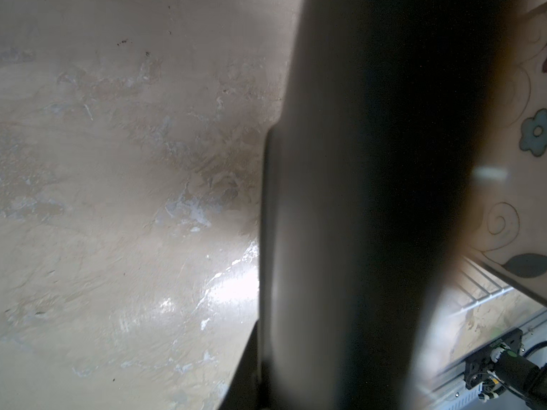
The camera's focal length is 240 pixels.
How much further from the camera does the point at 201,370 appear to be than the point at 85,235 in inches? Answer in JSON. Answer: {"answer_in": 2.4}
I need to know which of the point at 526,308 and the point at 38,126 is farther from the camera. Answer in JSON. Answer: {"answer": "point at 526,308"}
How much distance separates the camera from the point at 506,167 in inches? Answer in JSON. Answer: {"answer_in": 8.2}
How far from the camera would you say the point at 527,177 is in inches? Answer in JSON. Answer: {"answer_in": 7.6}
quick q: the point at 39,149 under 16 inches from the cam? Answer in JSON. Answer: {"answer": true}
